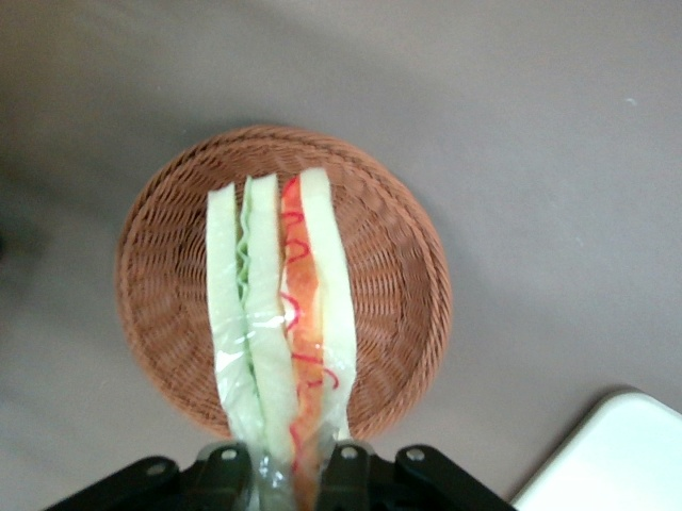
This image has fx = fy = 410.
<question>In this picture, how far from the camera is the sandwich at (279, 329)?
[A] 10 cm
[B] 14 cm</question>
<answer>B</answer>
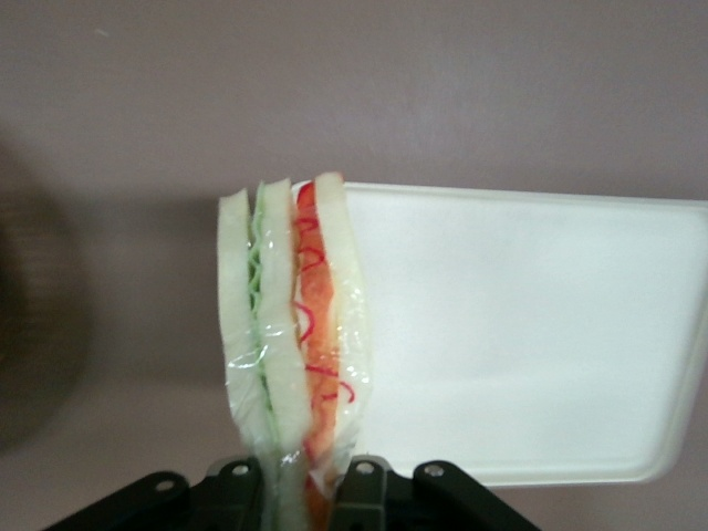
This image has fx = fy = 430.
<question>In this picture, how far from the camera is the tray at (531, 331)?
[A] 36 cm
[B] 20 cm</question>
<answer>A</answer>
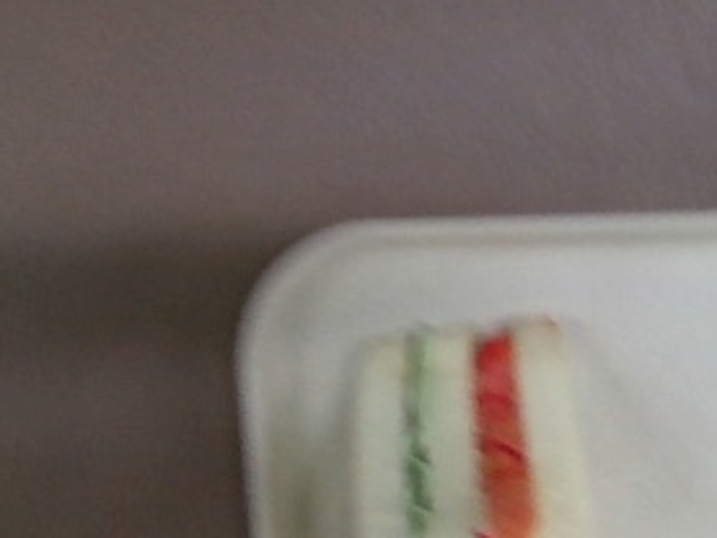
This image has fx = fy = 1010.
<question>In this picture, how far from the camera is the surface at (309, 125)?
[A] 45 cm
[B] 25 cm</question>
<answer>B</answer>
